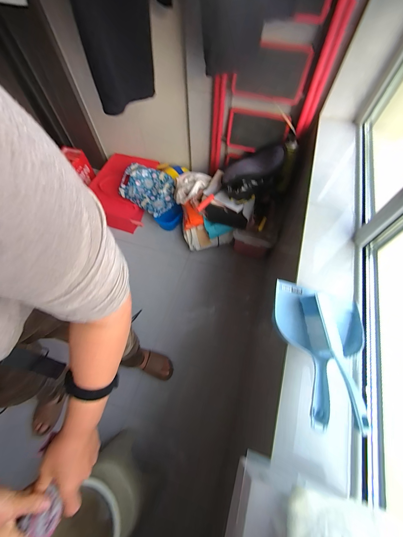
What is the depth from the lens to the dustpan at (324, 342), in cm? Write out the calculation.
Opposite edges: (316, 291), (324, 430)
Real span across the line of sight ≈ 30.8 cm
Span in the image = sqrt((324 - 316)^2 + (430 - 291)^2) = 139 px
Focal length ≈ 230 px
Depth = focal length * real span / span in the image = 230 * 30.8 / 139 = 51.0 cm
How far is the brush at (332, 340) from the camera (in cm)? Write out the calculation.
Opposite edges: (314, 294), (363, 436)
Real span across the line of sight ≈ 31.7 cm
Span in the image = sqrt((363 - 314)^2 + (436 - 294)^2) = 150 px
Depth = focal length * real span / span in the image = 230 * 31.7 / 150 = 48.6 cm
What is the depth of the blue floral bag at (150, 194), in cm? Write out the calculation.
Opposite edges: (124, 172), (174, 204)
Real span across the line of sight ≈ 35.7 cm
Span in the image = sqrt((174 - 124)^2 + (204 - 172)^2) = 59 px
Depth = focal length * real span / span in the image = 230 * 35.7 / 59 = 139.2 cm
